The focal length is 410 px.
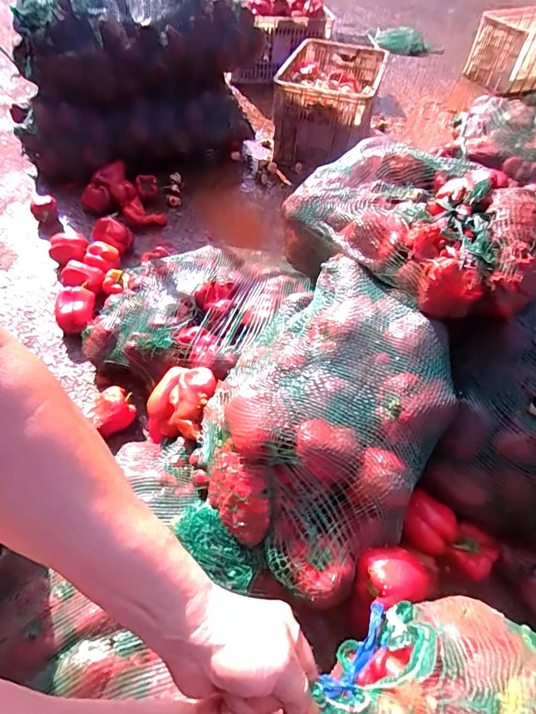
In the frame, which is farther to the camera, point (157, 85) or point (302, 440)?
point (157, 85)

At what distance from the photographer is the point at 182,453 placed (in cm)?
70.3

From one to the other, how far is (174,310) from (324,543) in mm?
539

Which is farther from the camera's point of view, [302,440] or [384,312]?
[384,312]

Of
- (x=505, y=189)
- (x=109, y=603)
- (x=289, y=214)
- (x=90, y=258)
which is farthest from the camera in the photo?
(x=90, y=258)

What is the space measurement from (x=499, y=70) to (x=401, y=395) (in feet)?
7.701

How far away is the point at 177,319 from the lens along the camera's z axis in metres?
0.870

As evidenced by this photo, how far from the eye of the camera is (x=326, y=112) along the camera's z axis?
4.441 ft

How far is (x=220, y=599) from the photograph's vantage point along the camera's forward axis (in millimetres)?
306

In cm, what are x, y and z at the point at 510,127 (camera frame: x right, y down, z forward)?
(77.8, -73.8, 133.8)

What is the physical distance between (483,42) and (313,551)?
2477 millimetres

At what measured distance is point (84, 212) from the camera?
4.295 ft

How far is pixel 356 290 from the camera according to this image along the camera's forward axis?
0.713 metres

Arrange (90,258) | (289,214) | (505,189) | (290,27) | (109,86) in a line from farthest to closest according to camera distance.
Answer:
1. (290,27)
2. (109,86)
3. (90,258)
4. (289,214)
5. (505,189)

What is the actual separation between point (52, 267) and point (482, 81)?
2404 millimetres

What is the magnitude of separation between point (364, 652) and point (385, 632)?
0.037m

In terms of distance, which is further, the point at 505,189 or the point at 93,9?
the point at 93,9

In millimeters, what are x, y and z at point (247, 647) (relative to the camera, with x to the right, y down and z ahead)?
(-14, 197, 286)

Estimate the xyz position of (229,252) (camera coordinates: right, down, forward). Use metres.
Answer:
(-0.098, -0.269, 1.050)

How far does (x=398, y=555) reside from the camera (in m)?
0.613

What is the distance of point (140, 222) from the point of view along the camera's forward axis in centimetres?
126.8

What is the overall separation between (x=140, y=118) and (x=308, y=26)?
91.1 centimetres

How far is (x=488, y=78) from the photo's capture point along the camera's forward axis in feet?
7.222
